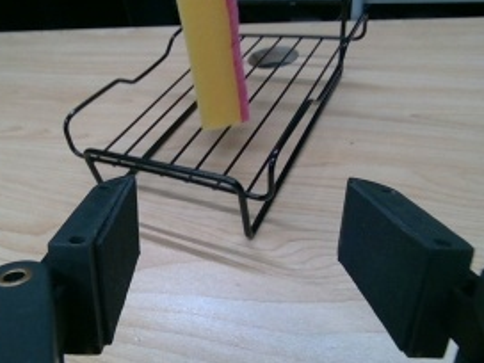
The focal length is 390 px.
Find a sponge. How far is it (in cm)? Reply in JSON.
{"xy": [212, 68], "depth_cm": 21.7}
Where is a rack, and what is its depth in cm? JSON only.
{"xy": [162, 146], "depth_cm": 30.6}
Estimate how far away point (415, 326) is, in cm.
7.3
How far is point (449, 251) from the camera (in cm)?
6.8
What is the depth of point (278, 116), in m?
0.306
